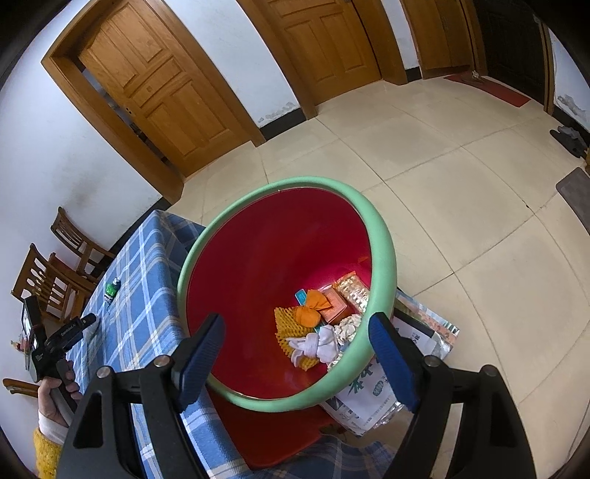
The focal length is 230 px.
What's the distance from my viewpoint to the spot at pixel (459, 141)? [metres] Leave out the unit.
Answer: 0.820
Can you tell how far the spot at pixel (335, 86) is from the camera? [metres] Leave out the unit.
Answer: 1.503
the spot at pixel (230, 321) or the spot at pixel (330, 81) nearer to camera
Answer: spot at pixel (230, 321)
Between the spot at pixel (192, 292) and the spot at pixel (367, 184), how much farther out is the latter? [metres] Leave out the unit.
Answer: 0.666
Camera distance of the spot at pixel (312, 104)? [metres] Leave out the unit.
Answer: 1.423
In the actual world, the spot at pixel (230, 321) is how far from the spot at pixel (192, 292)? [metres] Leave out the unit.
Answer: 0.081
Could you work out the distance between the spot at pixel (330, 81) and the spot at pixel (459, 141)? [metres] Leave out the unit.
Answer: 1.211
